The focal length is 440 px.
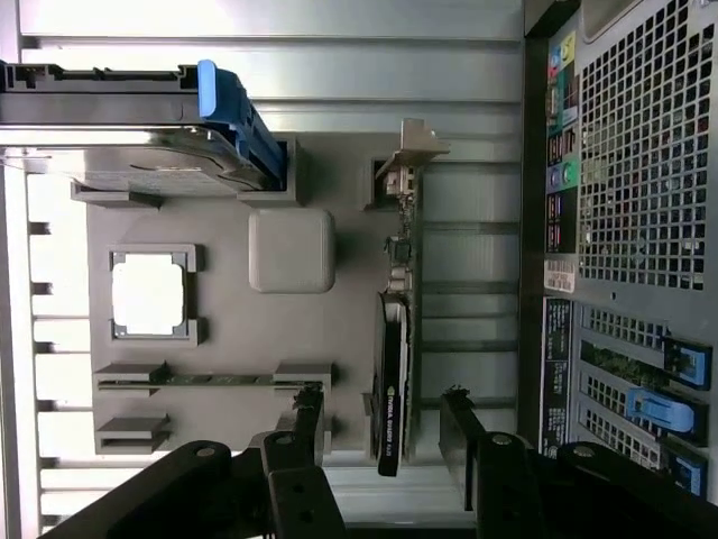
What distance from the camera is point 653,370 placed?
182mm

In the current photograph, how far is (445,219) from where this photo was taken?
11.53 inches

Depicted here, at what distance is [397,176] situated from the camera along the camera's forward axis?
0.221m

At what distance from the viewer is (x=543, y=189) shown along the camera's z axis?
0.276 metres

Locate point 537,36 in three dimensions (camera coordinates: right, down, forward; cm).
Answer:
(11.0, -14.6, 26.7)

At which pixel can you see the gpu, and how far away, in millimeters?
(395, 338), 215 millimeters

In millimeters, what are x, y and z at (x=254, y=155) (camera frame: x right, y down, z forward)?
(-44, -51, 189)

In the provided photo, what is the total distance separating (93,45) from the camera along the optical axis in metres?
0.286

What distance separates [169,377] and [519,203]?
0.248m

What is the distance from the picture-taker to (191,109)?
5.35 inches

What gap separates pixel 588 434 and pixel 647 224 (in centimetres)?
14.1

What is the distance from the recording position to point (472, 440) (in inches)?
4.38

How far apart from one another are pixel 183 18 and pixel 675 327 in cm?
32.2

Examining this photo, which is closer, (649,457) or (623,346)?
(649,457)

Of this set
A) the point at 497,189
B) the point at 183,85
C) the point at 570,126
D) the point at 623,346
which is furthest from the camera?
the point at 497,189

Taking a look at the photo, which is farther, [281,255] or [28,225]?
[28,225]

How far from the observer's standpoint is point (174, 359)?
11.36 inches

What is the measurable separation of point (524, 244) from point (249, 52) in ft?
0.708
